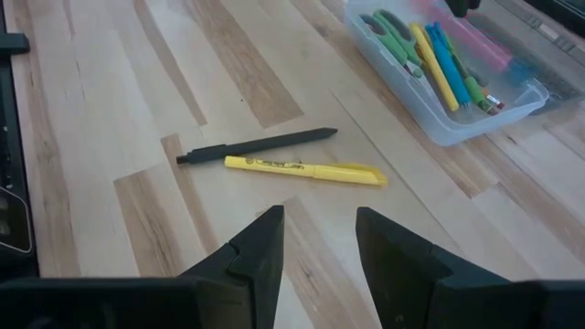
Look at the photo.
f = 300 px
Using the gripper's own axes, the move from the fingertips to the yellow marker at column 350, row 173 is 4 centimeters right, 4 centimeters down and 14 centimeters forward.
